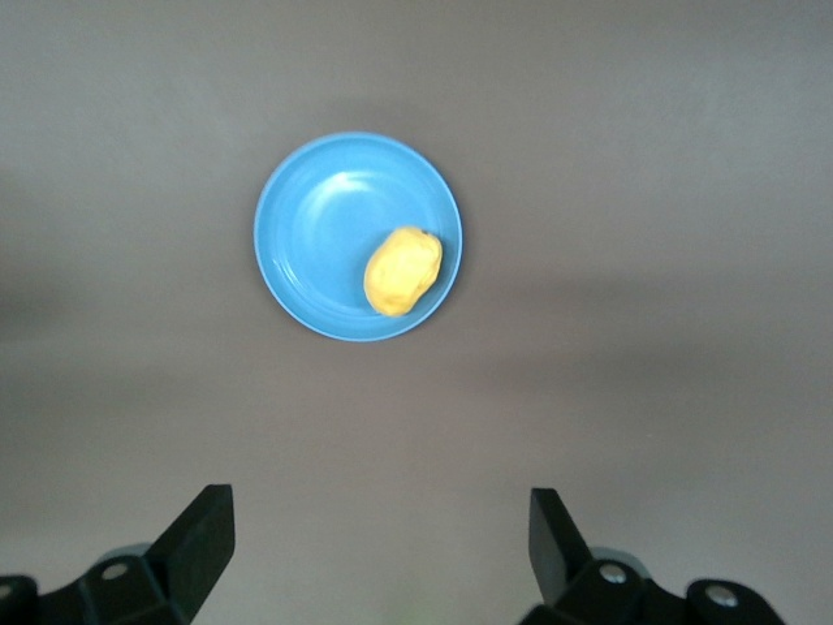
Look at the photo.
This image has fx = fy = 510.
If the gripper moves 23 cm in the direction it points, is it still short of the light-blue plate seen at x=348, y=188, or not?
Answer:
Yes.
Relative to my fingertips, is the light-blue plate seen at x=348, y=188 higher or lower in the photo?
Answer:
The light-blue plate seen at x=348, y=188 is higher in the photo.
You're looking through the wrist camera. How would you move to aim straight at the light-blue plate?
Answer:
The move is 5.5 cm to the left and 14.3 cm up.
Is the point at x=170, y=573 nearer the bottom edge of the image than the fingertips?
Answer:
Yes.
